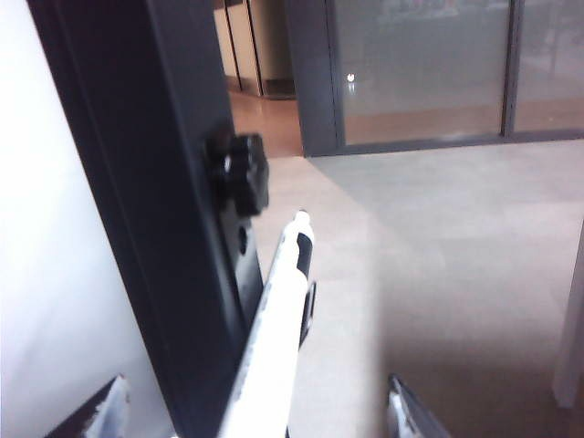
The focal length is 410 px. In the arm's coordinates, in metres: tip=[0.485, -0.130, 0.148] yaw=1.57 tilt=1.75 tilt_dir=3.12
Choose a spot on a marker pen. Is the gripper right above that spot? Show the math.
Marker pen: pixel (278, 319)
Spot straight below the gripper: (264, 411)
Offset right in the picture ≈ 0.002 m
Offset up in the picture ≈ 0.030 m
Picture right, in the arm's axes = (cos(yaw), sin(yaw)) = (cos(1.57), sin(1.57)) = (0.001, 1.000)
Picture up, in the arm's axes = (-sin(yaw), cos(yaw)) = (-1.000, 0.001)
Move = offset right · picture right + offset up · picture up = 0.002 · (0.001, 1.000) + 0.030 · (-1.000, 0.001) = (-0.030, 0.002) m
Target = tip + move = (0.485, -0.130) + (-0.030, 0.002) = (0.455, -0.128) m
Distance to move = √((-0.030)² + 0.002²) = 0.030 m
Lined up (within 0.02 m)? 0.030 ≥ 0.02, so no
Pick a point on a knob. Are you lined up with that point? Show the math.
Knob: pixel (239, 174)
Spot straight below the gripper: (264, 411)
Offset right in the picture ≈ -0.001 m
Offset up in the picture ≈ 0.027 m
Picture right, in the arm's axes = (cos(yaw), sin(yaw)) = (cos(1.57), sin(1.57)) = (0.001, 1.000)
Picture up, in the arm's axes = (-sin(yaw), cos(yaw)) = (-1.000, 0.001)
Move = offset right · picture right + offset up · picture up = -0.001 · (0.001, 1.000) + 0.027 · (-1.000, 0.001) = (-0.027, -0.001) m
Target = tip + move = (0.485, -0.130) + (-0.027, -0.001) = (0.458, -0.131) m
Distance to move = √((-0.027)² + (-0.001)²) = 0.027 m
Lined up (within 0.02 m)? 0.027 ≥ 0.02, so no
